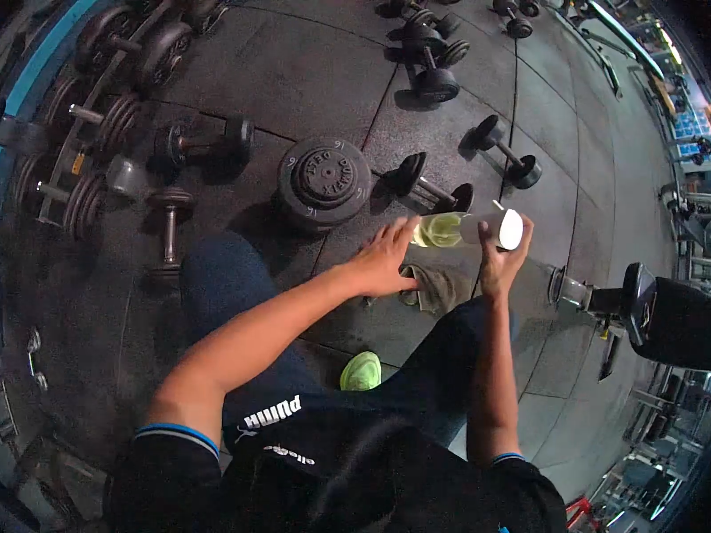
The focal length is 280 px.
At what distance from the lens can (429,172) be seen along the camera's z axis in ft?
2.576

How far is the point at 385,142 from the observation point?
746 mm

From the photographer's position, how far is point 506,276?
1.258ft

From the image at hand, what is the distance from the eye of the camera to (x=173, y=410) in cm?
18.9

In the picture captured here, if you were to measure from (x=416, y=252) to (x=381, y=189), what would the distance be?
238 millimetres

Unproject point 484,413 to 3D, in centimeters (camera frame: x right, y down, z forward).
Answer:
(20.8, 22.9, 35.4)

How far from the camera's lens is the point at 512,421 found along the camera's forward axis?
330mm

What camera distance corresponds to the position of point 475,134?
31.05 inches

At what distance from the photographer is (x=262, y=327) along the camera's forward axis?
32.4cm

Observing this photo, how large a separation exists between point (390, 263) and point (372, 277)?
4.2 centimetres

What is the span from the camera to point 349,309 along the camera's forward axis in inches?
30.54

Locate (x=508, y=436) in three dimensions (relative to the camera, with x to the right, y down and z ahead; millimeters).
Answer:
(243, 259, 318)

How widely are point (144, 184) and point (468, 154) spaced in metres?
0.990

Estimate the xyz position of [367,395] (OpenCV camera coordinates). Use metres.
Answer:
(0.026, 0.238, 0.470)

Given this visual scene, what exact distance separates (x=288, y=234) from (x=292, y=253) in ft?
0.161

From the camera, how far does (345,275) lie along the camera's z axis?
0.373 metres

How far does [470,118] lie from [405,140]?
12.80 inches
